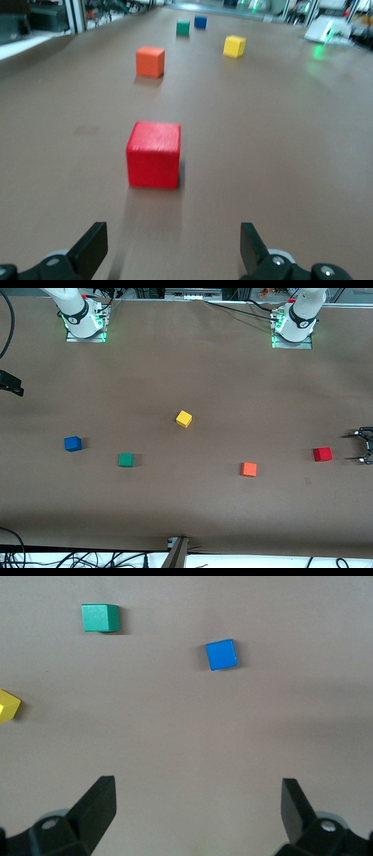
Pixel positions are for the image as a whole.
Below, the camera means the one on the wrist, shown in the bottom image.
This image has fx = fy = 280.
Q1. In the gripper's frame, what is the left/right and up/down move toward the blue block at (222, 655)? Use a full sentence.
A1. For the TCP to aim directly at the blue block at (222, 655), the required in-plane correction is 18 mm to the right and 66 mm up.

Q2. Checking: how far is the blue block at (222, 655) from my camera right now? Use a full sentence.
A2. The blue block at (222, 655) is at a depth of 517 mm.

